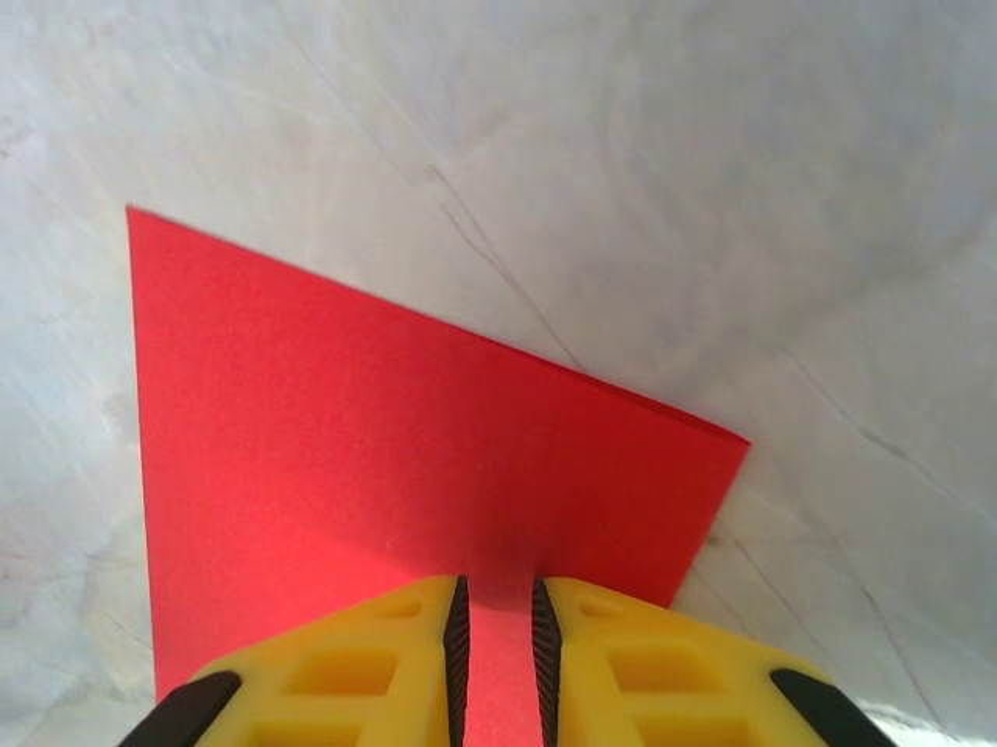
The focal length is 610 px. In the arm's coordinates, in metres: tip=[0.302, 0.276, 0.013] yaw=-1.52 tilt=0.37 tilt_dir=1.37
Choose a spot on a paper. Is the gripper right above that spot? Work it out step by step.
Paper: at (390, 452)
Spot straight below the gripper: (506, 595)
Gap right in the image ≈ -0.019 m
Gap up in the image ≈ 0.022 m
Image right, in the arm's axes = (cos(yaw), sin(yaw)) = (cos(-1.52), sin(-1.52)) = (0.051, -0.999)
Image up, in the arm's axes = (-sin(yaw), cos(yaw)) = (0.999, 0.051)
Move = gap right * image right + gap up * image up = -0.019 * (0.051, -0.999) + 0.022 * (0.999, 0.051) = (0.021, 0.020) m
Goal = tip + move = (0.302, 0.276) + (0.021, 0.020) = (0.323, 0.296) m
Length of the move = sqrt(0.021^2 + 0.020^2) = 0.029 m
Lined up (within 0.02 m)? 0.029 >= 0.02, so no
